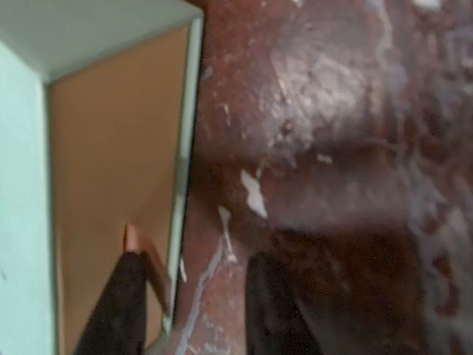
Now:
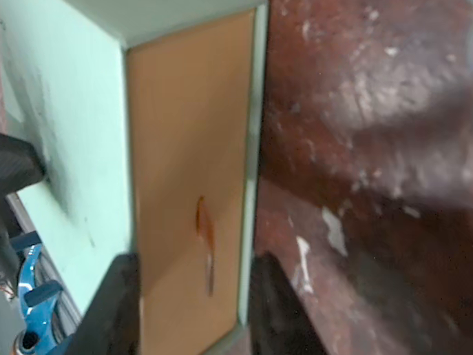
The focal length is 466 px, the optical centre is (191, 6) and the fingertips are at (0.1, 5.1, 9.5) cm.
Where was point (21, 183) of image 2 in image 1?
out of view
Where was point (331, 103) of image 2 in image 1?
[242, 60]
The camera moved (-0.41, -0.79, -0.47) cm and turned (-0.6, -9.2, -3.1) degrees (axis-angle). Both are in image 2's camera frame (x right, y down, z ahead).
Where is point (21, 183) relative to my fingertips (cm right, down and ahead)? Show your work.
In image 1: out of view, so can't triangulate
Estimated depth ~ 14.0 cm
Right of the camera ~ -5.1 cm
Down from the camera ~ 5.0 cm
Offset = (right, down, depth) - fingertips = (-5.1, 5.0, 14.0) - (0.1, 5.1, 9.5) = (-5.2, -0.1, 4.5) cm
Between the fingers? no
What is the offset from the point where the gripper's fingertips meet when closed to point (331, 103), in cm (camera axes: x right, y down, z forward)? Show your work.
In image 1: (242, 60)
Lens distortion: small, but non-square pixels can throw off triangulation
Estimated depth ~ 9.0 cm
Right of the camera ~ 2.7 cm
Down from the camera ~ 1.7 cm
Offset = (right, down, depth) - fingertips = (2.7, 1.7, 9.0) - (0.1, 5.1, 9.5) = (2.6, -3.4, -0.5) cm
Between the fingers? no
